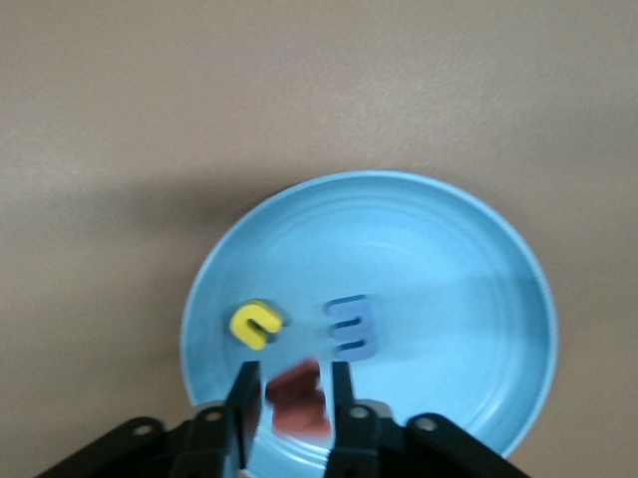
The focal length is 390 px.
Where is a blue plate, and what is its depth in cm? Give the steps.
Location: (453, 284)
Edge pixels: (199, 271), (556, 330)
Apparent size = √((556 − 199)² + (330 − 271)²) = 362 px
Actual size ≈ 18.3 cm
Distance from the camera = focal length × actual size ÷ apparent size = 390 × 18.3 ÷ 362 = 19.7 cm
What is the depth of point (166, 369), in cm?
23.1
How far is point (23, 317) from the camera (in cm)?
22.6
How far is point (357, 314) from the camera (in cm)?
21.7
